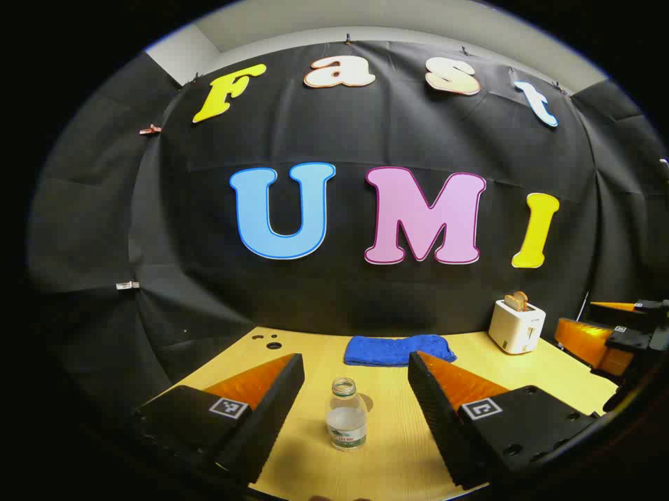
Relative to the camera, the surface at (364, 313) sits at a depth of 0.71 m.
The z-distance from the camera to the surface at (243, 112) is 0.60 m.
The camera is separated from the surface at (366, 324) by 0.72 m.
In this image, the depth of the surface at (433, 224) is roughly 0.59 m.
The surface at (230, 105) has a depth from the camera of 0.60 m.
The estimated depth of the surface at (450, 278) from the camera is 0.63 m.
